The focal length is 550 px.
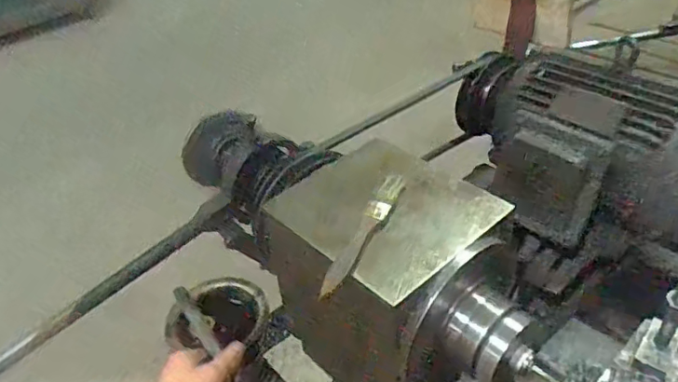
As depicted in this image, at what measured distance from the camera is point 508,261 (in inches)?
27.30

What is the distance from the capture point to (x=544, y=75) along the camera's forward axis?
2.366ft

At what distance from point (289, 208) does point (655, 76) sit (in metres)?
0.49

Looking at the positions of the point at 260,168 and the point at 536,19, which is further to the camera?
the point at 536,19

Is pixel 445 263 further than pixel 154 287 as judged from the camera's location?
No

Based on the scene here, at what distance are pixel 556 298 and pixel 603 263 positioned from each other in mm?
72

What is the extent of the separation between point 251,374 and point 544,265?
1.341 ft

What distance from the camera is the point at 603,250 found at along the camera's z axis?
2.239 ft

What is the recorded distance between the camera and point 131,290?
2.000 feet

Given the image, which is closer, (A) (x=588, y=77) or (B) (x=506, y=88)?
(A) (x=588, y=77)

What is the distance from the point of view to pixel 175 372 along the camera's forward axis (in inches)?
20.15

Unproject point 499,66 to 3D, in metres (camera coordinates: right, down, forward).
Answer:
(0.235, -0.182, 0.801)

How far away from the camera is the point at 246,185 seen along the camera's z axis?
0.65 m

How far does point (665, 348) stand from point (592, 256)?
9.34 inches

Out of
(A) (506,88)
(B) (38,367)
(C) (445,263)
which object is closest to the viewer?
(C) (445,263)

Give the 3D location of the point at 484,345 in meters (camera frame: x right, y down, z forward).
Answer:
(0.118, 0.124, 0.441)

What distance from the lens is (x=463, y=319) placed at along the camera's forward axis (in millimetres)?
452

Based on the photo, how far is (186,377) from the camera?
1.661 ft

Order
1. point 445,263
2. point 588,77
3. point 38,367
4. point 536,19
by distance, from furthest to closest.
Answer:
point 536,19
point 588,77
point 38,367
point 445,263

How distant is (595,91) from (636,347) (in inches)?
13.51

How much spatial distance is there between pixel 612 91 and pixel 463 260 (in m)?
0.38

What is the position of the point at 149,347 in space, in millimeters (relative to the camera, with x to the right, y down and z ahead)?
(-236, 194, 682)

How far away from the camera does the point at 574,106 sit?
0.69 m
